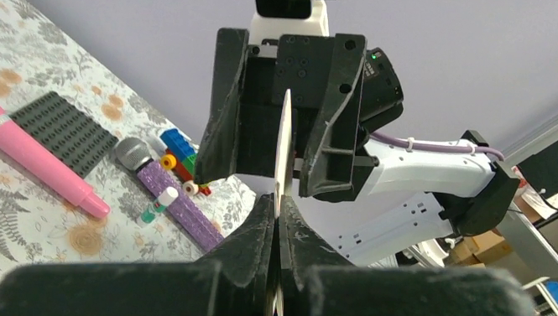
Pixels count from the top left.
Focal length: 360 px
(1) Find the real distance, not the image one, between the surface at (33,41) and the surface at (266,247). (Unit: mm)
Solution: Around 726 mm
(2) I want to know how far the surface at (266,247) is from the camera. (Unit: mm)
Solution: Around 90 mm
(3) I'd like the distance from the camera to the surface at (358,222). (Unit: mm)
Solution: Around 927 mm
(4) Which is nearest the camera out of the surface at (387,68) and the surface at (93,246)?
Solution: The surface at (387,68)
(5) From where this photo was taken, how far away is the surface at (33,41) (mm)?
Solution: Around 630 mm
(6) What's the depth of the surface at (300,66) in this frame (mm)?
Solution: Around 246 mm
